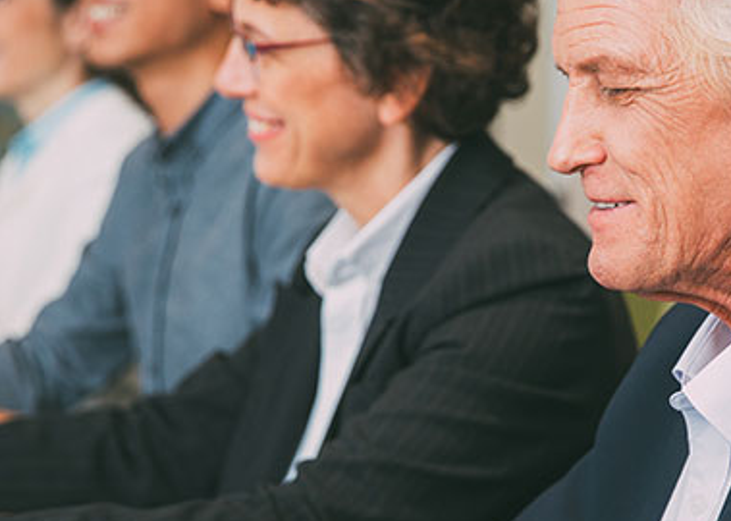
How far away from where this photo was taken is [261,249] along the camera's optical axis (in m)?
2.51

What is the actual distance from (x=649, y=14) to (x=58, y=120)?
99.6 inches

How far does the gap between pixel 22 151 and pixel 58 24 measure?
1.05 feet

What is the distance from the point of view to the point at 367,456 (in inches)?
63.9

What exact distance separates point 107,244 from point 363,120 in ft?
3.28

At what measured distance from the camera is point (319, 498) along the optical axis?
1612 mm

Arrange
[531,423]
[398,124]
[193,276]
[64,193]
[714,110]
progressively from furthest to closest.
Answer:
[64,193] → [193,276] → [398,124] → [531,423] → [714,110]

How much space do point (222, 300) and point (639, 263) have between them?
1420mm

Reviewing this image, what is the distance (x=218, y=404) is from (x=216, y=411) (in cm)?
1

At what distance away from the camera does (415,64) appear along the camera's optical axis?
1961mm

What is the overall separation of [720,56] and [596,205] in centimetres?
16

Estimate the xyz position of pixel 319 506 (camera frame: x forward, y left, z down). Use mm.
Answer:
(1609, 46, 242)

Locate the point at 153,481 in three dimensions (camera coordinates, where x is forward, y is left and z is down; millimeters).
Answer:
(2099, 272, 284)

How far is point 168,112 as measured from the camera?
2836mm

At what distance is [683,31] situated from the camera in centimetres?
113

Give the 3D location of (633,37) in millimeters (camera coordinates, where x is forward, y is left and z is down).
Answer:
(1148, -187, -156)

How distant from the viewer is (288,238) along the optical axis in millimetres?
2430

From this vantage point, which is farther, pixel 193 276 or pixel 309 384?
pixel 193 276

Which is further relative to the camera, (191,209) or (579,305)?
(191,209)

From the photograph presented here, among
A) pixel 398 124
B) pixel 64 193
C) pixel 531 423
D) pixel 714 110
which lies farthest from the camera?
pixel 64 193

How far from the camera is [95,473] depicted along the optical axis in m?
2.07

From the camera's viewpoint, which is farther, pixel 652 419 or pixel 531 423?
pixel 531 423

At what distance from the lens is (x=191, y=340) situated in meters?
2.59
